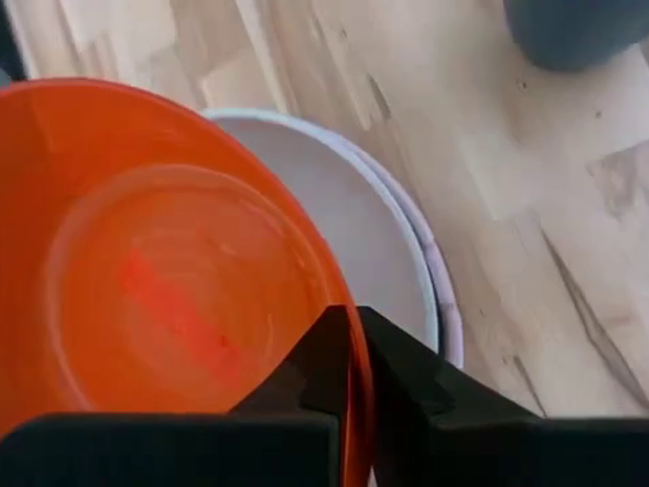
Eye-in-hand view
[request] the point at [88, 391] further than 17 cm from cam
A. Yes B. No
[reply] B.
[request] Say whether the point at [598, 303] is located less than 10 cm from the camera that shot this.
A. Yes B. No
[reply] B.
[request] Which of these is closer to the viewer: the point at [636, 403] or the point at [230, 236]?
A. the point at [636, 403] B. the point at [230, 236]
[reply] B.
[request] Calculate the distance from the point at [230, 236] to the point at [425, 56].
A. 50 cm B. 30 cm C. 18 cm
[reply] C.
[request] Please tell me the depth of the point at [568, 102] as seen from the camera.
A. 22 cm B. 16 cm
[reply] A.
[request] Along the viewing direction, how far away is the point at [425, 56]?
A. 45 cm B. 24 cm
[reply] B.
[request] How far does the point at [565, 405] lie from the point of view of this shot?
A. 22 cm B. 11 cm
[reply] A.
